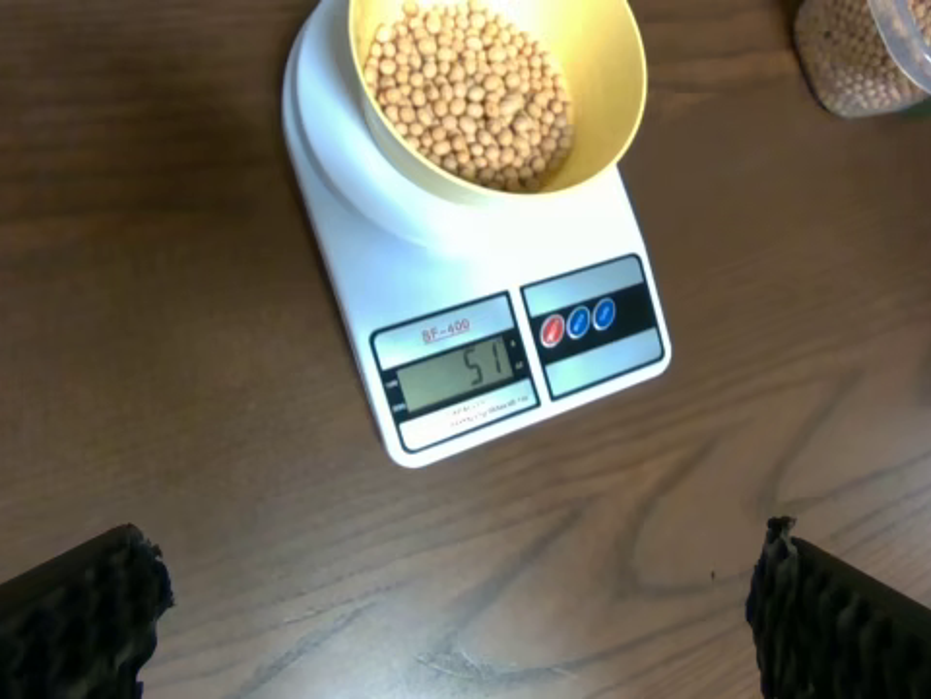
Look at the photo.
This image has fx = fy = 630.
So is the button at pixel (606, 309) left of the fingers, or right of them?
right
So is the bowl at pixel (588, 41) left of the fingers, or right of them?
right
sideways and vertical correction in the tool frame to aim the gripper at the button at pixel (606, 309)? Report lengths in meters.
right by 0.069 m / down by 0.044 m
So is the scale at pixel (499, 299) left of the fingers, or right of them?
right
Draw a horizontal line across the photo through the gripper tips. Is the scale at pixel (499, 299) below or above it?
above
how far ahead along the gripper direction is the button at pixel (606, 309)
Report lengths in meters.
0.211 m
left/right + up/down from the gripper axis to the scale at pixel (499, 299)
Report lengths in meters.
right by 0.016 m / down by 0.033 m
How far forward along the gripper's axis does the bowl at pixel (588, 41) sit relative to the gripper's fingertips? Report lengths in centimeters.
23.1 cm
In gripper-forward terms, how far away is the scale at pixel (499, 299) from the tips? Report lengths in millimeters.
195 mm
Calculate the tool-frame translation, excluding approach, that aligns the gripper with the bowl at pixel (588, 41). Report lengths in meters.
right by 0.054 m / up by 0.073 m
